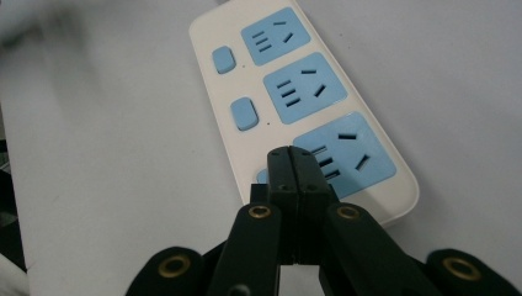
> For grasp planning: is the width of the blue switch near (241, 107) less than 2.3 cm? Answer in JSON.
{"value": true}
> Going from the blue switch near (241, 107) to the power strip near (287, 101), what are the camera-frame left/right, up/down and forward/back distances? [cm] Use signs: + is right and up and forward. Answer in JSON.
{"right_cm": 2.3, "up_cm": 0.2, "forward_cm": -0.5}
